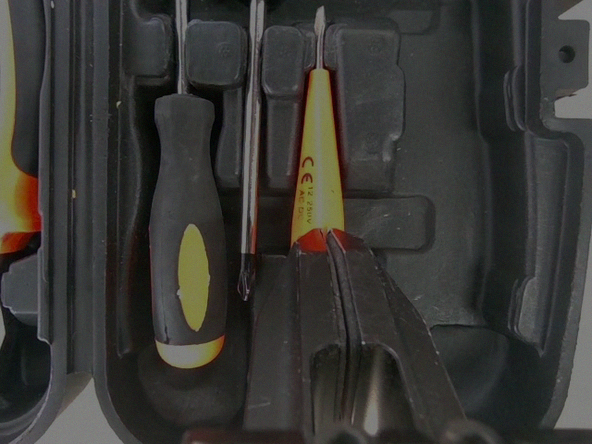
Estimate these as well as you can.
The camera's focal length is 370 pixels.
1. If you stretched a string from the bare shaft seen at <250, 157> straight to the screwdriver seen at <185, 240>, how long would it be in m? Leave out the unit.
0.031
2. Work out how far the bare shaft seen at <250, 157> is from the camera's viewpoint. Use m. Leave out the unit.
0.109
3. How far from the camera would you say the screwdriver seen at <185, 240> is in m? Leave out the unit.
0.101
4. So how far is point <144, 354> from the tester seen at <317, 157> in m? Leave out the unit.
0.080
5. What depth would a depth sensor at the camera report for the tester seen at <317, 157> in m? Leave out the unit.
0.104
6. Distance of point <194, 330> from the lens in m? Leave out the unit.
0.102
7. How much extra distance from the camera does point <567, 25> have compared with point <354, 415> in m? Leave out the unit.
0.034
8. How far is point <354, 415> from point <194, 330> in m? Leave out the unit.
0.053
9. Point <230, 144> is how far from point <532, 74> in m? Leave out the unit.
0.088
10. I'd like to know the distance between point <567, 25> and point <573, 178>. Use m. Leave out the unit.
0.042
